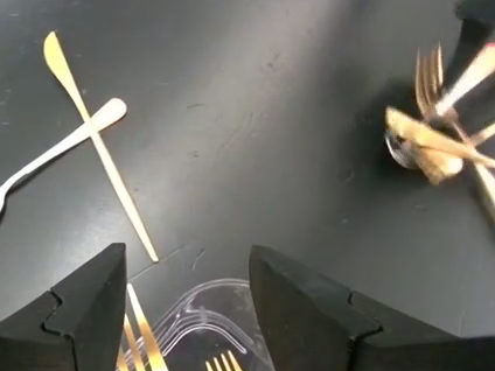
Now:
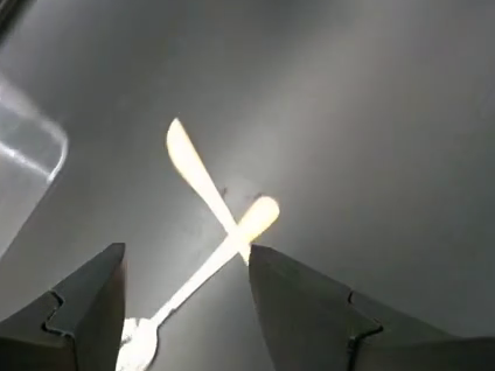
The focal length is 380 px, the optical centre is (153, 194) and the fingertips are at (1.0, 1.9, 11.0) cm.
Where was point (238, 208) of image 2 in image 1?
[94, 104]
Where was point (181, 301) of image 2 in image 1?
[35, 168]
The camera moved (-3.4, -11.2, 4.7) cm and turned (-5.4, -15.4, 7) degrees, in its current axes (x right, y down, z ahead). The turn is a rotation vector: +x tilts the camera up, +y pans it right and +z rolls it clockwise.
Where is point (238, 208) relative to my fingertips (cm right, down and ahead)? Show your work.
In image 1: (94, 104)
Lens distortion: small
Without the rotation = (94, 104) rotated by (5.4, 15.4, -7) degrees = (183, 68)
Shift in y = 68 − 208 = -140 px
Pixels from centre = 68 − 194 = -126 px
Depth = (focal length × move down − pixels from centre × move ahead) ÷ shift = (380 × (-11.2) − (-126) × 4.7) ÷ (-140) = (-4256 − (-592.2)) ÷ (-140) = -3663.8 ÷ (-140) = 26.2 cm
Right of the camera = (x − centre x) × depth ÷ focal length = (238 − 153) × 26.2 ÷ 380 = 5.9 cm
Down from the camera = (y − centre y) × depth ÷ focal length = (208 − 194) × 26.2 ÷ 380 = 1.0 cm
From the fingertips = (right, down, depth) − fingertips = (5.9, 1.0, 26.2) − (1.0, 1.9, 11.0) = (4.9, -0.9, 15.2) cm
Would the fingertips close on that exact spot? no
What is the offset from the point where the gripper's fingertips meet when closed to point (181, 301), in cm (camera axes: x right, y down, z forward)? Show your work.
In image 1: (35, 168)
Lens distortion: small
Without the rotation = (35, 168) rotated by (5.4, 15.4, -7) degrees = (136, 142)
Shift in y = 142 − 301 = -159 px
Pixels from centre = 142 − 194 = -52 px
Depth = (focal length × move down − pixels from centre × move ahead) ÷ shift = (380 × (-11.2) − (-52) × 4.7) ÷ (-159) = (-4256 − (-244.4)) ÷ (-159) = -4011.6 ÷ (-159) = 25.2 cm
Right of the camera = (x − centre x) × depth ÷ focal length = (181 − 153) × 25.2 ÷ 380 = 1.9 cm
Down from the camera = (y − centre y) × depth ÷ focal length = (301 − 194) × 25.2 ÷ 380 = 7.1 cm
From the fingertips = (right, down, depth) − fingertips = (1.9, 7.1, 25.2) − (1.0, 1.9, 11.0) = (0.9, 5.2, 14.2) cm
Would the fingertips close on that exact spot? no
